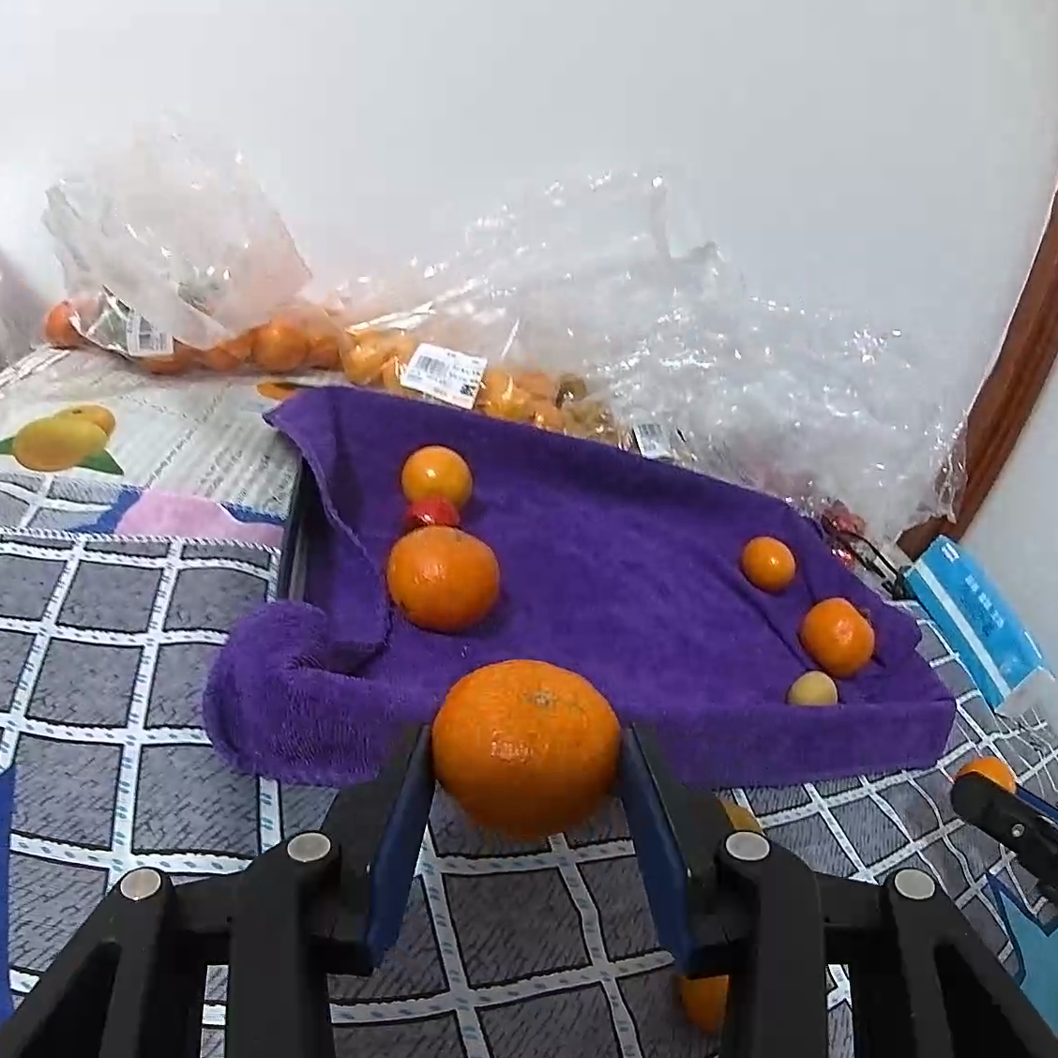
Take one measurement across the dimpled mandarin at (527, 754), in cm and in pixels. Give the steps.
Real span: about 3.7 cm
Opposite edges: (516, 659), (538, 839)
Span in the image = sqrt((538 - 516)^2 + (839 - 659)^2) = 181 px
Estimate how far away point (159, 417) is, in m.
0.268
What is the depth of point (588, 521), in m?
0.331
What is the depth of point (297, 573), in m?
0.192
